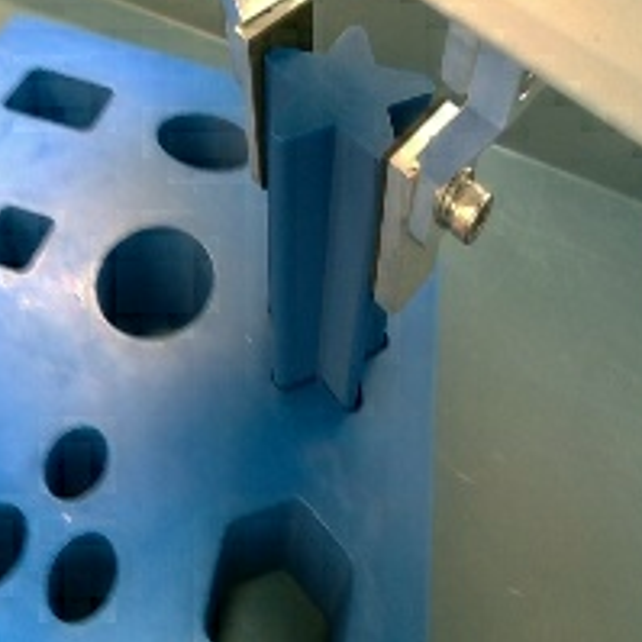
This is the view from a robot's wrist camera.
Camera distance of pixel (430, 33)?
32.7 cm.

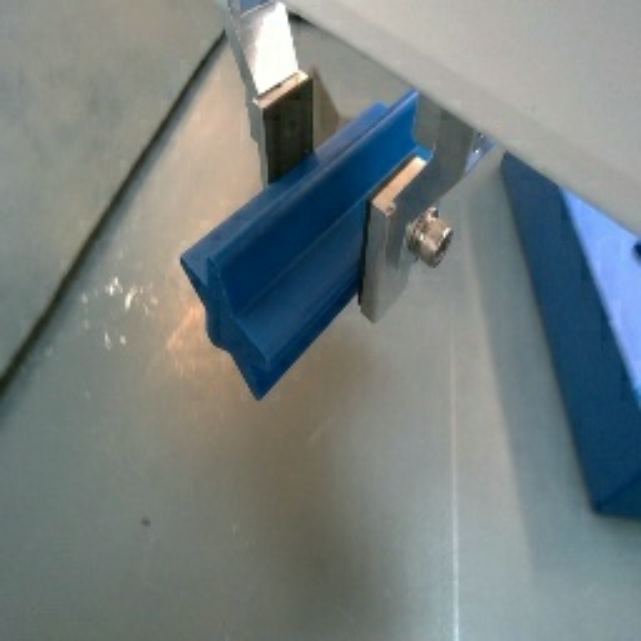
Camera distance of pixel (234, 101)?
37.2 cm.

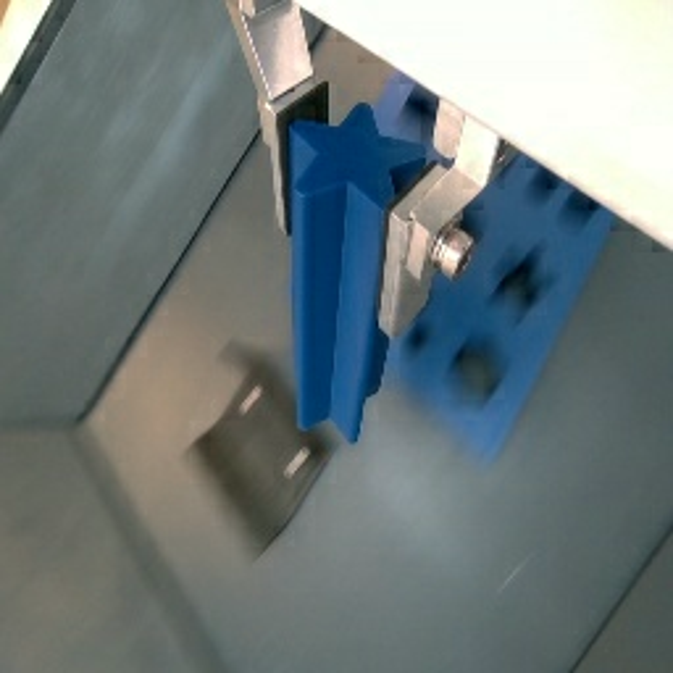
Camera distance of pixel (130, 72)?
45.3 cm.

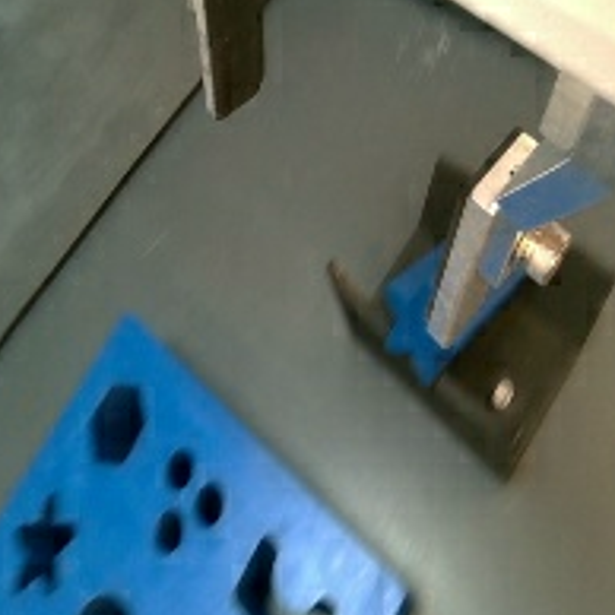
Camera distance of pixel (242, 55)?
13.7 cm.

